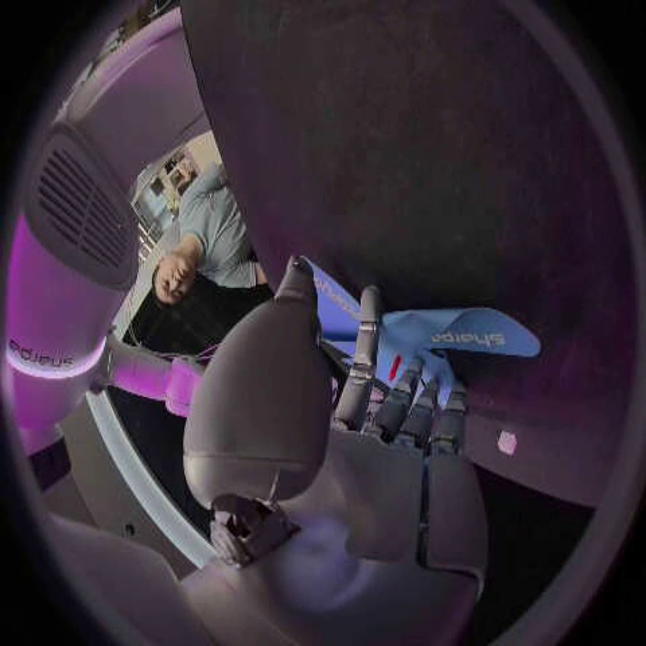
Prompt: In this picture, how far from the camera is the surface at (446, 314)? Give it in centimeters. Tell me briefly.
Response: From the viewpoint of this photo, the surface at (446, 314) is 9.9 centimeters away.

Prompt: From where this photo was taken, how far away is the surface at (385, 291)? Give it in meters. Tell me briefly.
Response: The surface at (385, 291) has a depth from the camera of 0.150 meters.

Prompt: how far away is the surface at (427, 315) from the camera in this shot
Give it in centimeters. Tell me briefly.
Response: The distance from the camera to the surface at (427, 315) is 11.4 centimeters.

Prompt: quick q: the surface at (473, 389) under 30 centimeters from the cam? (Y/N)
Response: Y

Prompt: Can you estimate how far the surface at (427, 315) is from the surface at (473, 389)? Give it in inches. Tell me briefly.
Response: The surface at (473, 389) and the surface at (427, 315) sit about 3.8 inches from each other.

